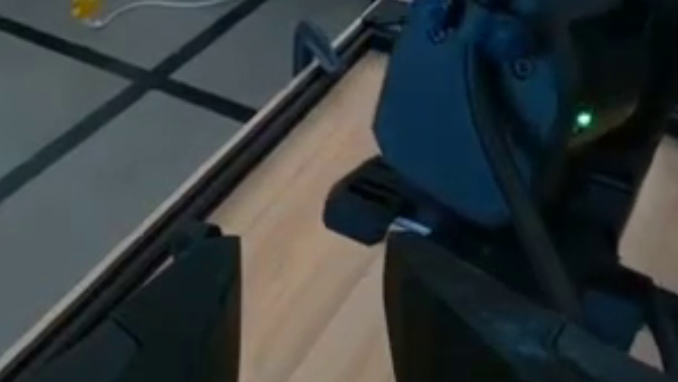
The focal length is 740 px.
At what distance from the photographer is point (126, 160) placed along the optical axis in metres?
1.947

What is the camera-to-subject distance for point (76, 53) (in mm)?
2353

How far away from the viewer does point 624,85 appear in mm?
211

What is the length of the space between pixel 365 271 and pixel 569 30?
14.68 inches

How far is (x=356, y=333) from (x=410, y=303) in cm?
42.1

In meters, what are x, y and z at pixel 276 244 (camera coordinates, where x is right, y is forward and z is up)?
(-0.049, 0.566, -0.040)

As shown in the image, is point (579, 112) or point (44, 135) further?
point (44, 135)

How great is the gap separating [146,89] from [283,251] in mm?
1769

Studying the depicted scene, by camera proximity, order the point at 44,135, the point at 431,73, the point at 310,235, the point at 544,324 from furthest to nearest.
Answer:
the point at 44,135
the point at 310,235
the point at 431,73
the point at 544,324

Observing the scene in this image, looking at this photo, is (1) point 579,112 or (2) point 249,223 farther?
(2) point 249,223

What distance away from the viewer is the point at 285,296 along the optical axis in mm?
530

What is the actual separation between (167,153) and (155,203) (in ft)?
0.665

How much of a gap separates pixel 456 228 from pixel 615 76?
0.214ft

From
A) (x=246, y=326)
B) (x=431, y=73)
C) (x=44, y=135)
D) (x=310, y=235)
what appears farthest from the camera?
(x=44, y=135)

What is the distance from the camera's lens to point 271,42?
2.444m

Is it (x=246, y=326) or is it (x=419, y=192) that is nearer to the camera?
(x=419, y=192)

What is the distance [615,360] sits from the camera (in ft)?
0.239

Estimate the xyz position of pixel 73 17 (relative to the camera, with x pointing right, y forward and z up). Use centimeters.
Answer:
(-95.1, 252.4, 62.2)

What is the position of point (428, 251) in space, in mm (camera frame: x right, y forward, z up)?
(12, 101, -8)

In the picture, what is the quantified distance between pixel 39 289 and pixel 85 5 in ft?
4.057

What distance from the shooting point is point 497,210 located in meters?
0.218

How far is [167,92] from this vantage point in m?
2.199

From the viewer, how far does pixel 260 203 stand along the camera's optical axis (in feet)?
1.967
